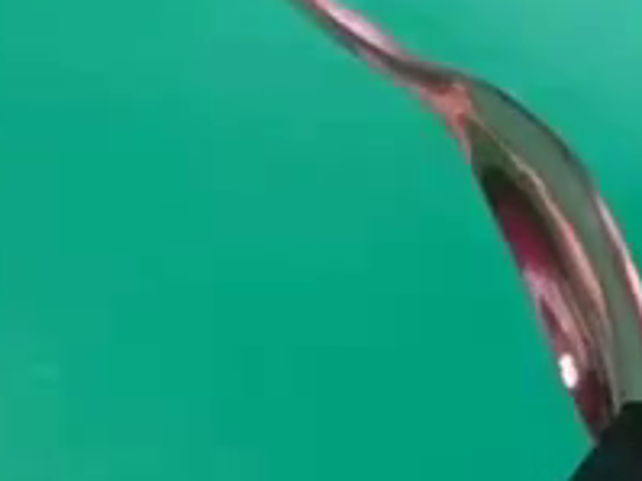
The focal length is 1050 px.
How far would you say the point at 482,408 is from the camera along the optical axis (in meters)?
0.23

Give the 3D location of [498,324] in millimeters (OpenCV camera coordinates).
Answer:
(39, 18, 225)

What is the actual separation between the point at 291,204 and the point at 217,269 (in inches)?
0.88

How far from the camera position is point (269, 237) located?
0.24m

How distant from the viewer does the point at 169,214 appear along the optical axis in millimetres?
245

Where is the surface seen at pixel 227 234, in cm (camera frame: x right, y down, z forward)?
(-1.9, -0.1, 24.1)

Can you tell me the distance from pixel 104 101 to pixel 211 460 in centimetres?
8.3

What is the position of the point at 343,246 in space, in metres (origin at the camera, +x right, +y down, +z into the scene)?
(0.006, 0.001, 0.234)

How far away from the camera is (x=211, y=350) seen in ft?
0.80

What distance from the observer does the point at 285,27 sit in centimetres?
23.4

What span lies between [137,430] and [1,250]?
0.05 meters

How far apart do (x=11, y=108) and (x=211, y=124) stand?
0.150ft

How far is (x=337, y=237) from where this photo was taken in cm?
23.4

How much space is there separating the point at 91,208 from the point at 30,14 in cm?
4.4

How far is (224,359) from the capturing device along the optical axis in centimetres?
24.4

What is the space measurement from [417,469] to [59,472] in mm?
83

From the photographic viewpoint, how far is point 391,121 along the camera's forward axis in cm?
22.9

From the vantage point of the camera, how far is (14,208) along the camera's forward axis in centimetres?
25.6
